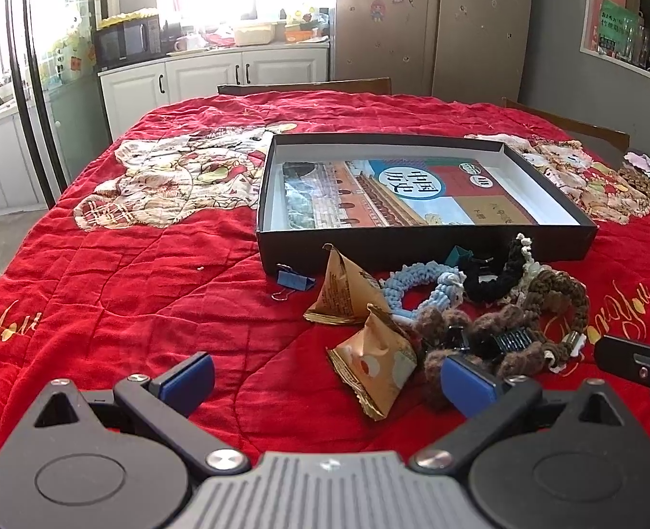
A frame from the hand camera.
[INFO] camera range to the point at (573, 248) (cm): 29.0
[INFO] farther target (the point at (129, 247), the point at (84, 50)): point at (84, 50)
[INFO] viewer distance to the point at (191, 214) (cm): 35.3
